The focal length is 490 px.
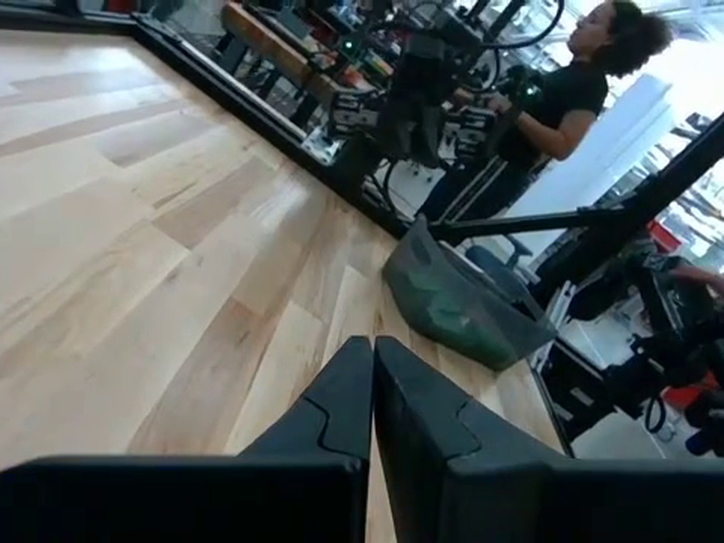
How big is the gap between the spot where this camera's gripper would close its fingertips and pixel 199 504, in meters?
0.077

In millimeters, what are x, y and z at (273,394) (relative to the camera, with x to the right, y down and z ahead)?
(-58, 80, 314)

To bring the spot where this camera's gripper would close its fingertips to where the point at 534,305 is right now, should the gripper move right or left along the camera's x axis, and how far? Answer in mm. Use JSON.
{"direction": "right", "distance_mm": 219}

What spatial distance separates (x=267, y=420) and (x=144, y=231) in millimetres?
170

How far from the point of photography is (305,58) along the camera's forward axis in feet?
5.627

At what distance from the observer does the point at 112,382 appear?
241 mm

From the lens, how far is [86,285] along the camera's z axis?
277 mm

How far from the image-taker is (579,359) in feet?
2.786

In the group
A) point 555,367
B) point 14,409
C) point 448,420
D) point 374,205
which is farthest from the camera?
point 555,367

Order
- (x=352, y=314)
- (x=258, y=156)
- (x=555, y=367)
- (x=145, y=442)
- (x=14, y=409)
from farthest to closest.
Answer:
(x=555, y=367)
(x=258, y=156)
(x=352, y=314)
(x=145, y=442)
(x=14, y=409)

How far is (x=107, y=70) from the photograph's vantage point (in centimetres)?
52.6

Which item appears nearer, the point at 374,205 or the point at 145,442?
the point at 145,442

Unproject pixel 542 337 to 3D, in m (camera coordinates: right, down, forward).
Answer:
(0.215, 0.079, 0.598)

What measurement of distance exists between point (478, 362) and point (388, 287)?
5.54 inches

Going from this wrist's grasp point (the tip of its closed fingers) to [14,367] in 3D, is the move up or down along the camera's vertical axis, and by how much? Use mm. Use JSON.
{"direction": "down", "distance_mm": 24}

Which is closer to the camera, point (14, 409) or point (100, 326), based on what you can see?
point (14, 409)

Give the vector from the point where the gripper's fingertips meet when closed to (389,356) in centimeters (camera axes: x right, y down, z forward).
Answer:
(0.2, -0.4, -1.7)

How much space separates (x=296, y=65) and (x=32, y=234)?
152.0 cm

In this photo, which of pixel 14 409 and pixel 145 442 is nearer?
pixel 14 409

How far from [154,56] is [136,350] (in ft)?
1.789

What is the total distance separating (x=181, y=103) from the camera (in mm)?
596

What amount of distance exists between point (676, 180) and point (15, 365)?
2.571 feet

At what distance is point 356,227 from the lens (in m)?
0.674

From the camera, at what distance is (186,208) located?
41.7 cm

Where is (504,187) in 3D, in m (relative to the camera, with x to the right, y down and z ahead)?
(0.554, -0.327, 1.953)

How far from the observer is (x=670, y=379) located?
82.5 cm

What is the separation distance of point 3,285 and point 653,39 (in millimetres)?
2154
